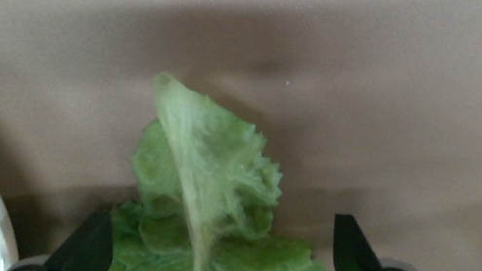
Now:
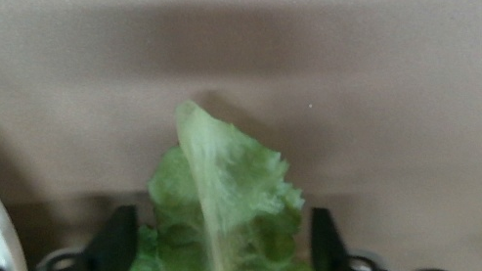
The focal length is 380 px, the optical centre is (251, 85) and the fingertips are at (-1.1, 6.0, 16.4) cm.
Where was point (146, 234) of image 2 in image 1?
[131, 209]
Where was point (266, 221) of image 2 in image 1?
[245, 193]
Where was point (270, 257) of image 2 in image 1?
[249, 229]
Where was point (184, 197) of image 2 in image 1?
[164, 169]
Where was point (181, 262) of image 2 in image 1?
[163, 234]
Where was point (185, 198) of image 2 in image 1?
[165, 170]
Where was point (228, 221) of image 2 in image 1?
[205, 191]
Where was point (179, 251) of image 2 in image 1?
[162, 224]
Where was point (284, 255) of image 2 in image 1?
[263, 227]
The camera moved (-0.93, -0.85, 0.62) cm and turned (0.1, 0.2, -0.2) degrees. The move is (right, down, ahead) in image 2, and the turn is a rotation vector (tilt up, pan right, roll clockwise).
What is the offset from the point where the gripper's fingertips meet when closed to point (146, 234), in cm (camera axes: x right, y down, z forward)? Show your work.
Same point in image 1: (131, 209)
Lens distortion: small
Without the rotation = (131, 209) rotated by (-0.1, -0.2, 0.2) degrees = (129, 209)
Parallax in y = 209 − 234 = -25 px
Pixels from centre = 209 − 85 = 124 px
Depth = (focal length × move down − pixels from centre × move ahead) ÷ parallax = (380 × (-0.85) − 124 × 0.62) ÷ (-25) = (-323 − 76.88) ÷ (-25) = -399.88 ÷ (-25) = 16.0 cm
Right of the camera = (x − centre x) × depth ÷ focal length = (146 − 251) × 16.0 ÷ 380 = -4.4 cm
Down from the camera = (y − centre y) × depth ÷ focal length = (234 − 85) × 16.0 ÷ 380 = 6.3 cm
Offset = (right, down, depth) − fingertips = (-4.4, 6.3, 16.0) − (-1.1, 6.0, 16.4) = (-3.3, 0.3, -0.4) cm
Between the fingers? maybe
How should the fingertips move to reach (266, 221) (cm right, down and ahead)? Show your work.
Same point in image 1: (245, 193)
Lens distortion: small
Without the rotation = (245, 193) rotated by (-0.1, -0.2, 0.2) degrees = (243, 194)
Parallax in y = 194 − 221 = -27 px
Pixels from centre = 194 − 85 = 109 px
Depth = (focal length × move down − pixels from centre × move ahead) ÷ parallax = (380 × (-0.85) − 109 × 0.62) ÷ (-27) = (-323 − 67.58) ÷ (-27) = -390.58 ÷ (-27) = 14.5 cm
Right of the camera = (x − centre x) × depth ÷ focal length = (266 − 251) × 14.5 ÷ 380 = 0.6 cm
Down from the camera = (y − centre y) × depth ÷ focal length = (221 − 85) × 14.5 ÷ 380 = 5.2 cm
Offset = (right, down, depth) − fingertips = (0.6, 5.2, 14.5) − (-1.1, 6.0, 16.4) = (1.7, -0.8, -1.9) cm
Between the fingers? yes
